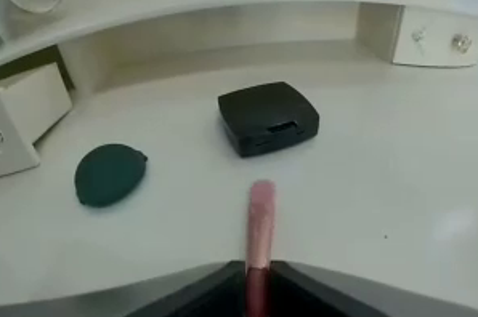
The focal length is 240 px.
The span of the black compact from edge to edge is 6.7 cm.
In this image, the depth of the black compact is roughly 17.3 cm.
